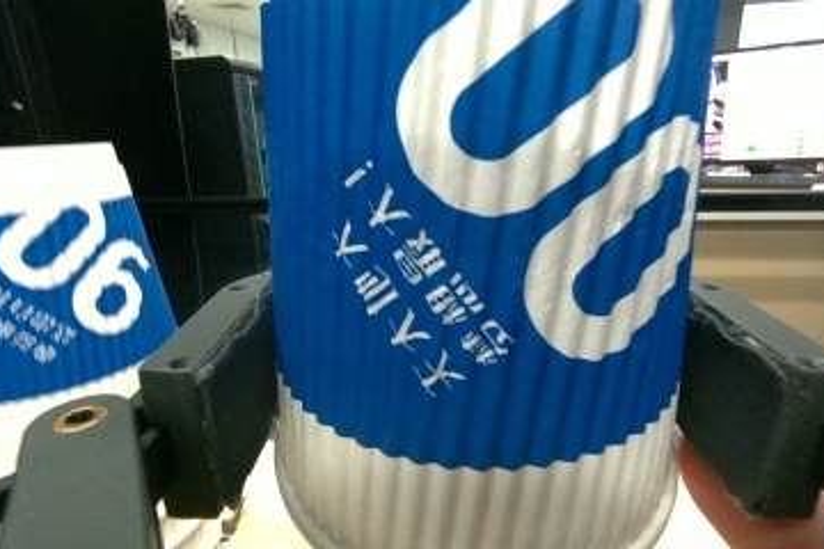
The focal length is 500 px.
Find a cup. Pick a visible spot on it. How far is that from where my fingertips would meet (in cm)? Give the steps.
Where the fingertips would meet: pixel (465, 312), depth ≈ 11.2 cm
Cup: pixel (481, 264), depth ≈ 5.7 cm
Ahead = object depth - fingertip depth = 5.7 - 11.2 = -5.5 cm
Right of the fingertips ≈ -0.3 cm
Down from the fingertips ≈ -1.0 cm
Distance = √(ahead² + right² + down²) = √((-5.5)² + (-0.3)² + (-1.0)²) = 5.6 cm
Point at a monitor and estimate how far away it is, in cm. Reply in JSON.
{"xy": [806, 104], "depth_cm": 150.0}
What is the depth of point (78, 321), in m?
0.147
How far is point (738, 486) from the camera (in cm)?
7.4
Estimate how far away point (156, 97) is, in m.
1.184
